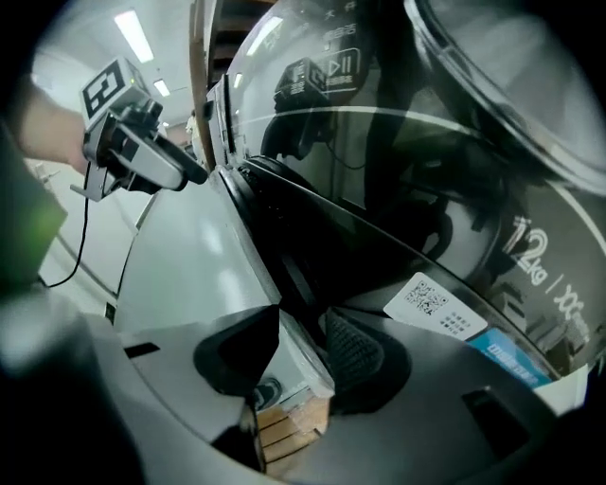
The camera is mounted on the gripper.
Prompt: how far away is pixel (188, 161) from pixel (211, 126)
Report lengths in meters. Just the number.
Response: 0.852

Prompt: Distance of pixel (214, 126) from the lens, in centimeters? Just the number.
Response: 61.8

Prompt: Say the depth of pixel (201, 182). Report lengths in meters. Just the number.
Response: 0.174

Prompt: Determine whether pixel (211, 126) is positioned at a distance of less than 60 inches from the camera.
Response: Yep

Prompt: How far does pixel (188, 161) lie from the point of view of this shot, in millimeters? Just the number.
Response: 157

